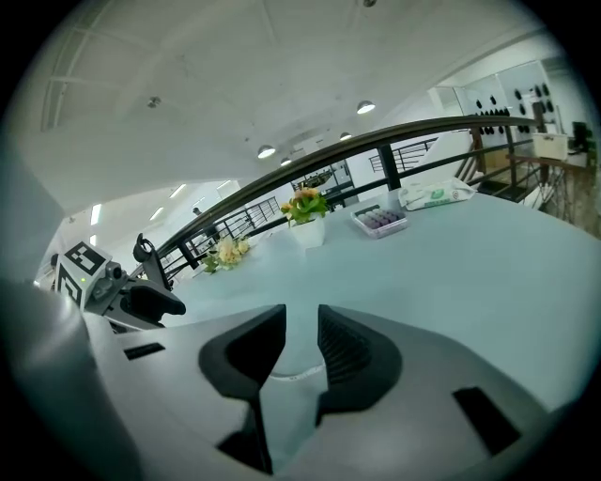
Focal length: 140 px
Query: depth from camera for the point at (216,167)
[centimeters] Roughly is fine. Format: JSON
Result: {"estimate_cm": 332}
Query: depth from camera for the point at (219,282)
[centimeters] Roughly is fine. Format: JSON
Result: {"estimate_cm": 39}
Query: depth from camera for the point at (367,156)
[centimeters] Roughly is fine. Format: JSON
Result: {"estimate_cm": 541}
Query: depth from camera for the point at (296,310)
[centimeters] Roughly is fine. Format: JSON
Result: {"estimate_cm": 19}
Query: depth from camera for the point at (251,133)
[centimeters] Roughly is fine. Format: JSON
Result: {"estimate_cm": 362}
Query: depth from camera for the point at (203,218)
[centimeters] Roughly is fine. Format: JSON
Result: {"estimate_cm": 74}
